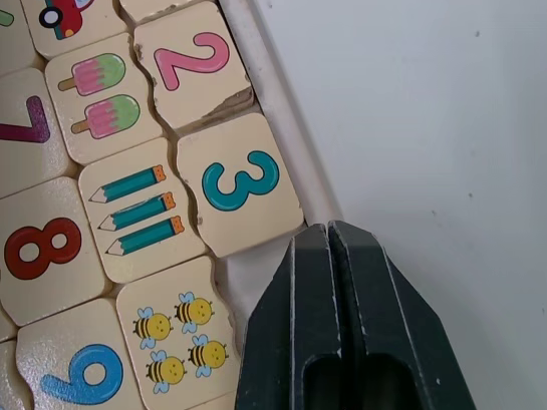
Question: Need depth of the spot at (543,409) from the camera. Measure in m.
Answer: ~0.097m

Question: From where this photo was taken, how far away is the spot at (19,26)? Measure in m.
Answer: ~0.121m

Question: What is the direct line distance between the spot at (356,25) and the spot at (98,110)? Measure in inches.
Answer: ~3.2in

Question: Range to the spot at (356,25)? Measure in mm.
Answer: ~119mm

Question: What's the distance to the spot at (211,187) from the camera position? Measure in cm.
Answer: ~10.7cm

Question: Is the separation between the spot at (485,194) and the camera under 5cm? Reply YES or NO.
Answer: NO

